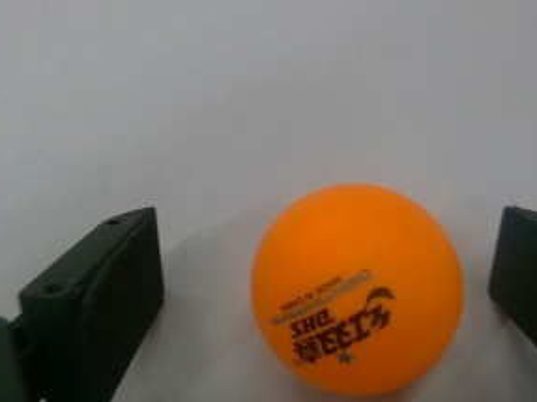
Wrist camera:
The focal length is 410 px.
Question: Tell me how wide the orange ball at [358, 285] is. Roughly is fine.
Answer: Close to 4 cm.

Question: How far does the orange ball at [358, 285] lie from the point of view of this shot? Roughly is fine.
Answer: It's roughly 6 cm from the lens.

